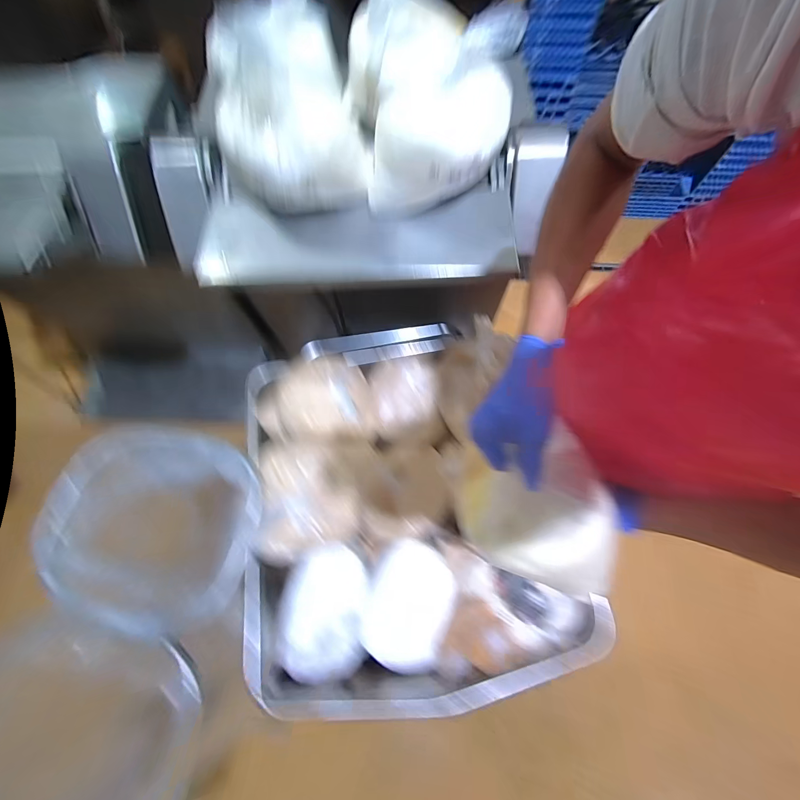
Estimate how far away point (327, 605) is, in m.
0.711
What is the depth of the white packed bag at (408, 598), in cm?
76.6
